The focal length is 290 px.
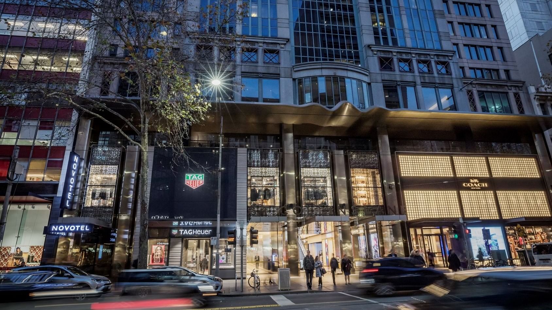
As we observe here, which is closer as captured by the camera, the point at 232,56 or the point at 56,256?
the point at 56,256

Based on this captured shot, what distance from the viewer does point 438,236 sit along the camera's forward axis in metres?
24.6

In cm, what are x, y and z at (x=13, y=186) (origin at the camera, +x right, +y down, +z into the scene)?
(-2009, 239, 2258)

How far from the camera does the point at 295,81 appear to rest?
89.8 feet

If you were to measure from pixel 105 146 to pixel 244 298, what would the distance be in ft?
59.6

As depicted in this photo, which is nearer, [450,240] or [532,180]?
[450,240]

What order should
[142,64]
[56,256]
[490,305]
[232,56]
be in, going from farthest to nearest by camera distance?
1. [232,56]
2. [56,256]
3. [142,64]
4. [490,305]

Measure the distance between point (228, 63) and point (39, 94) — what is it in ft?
45.7

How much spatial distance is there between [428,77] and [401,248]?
17.4 meters

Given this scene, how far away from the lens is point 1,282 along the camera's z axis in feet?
37.9

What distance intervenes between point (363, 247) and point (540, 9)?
50720 millimetres

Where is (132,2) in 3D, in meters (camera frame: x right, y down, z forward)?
(-7.18, -7.64, 14.76)

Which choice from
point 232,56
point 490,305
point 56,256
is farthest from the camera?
point 232,56

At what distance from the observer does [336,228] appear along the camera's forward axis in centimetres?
2503

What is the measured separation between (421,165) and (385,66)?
34.3 feet

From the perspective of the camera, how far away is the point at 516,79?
107 feet

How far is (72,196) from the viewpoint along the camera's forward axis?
72.4ft

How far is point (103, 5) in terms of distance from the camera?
15539mm

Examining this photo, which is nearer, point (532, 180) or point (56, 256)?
point (56, 256)

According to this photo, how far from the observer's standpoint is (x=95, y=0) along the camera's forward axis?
15.4 metres

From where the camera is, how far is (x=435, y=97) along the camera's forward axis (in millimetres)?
29250

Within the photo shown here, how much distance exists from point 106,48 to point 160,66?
3.59 meters

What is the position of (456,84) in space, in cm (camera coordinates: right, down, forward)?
(1819, -714, 2972)
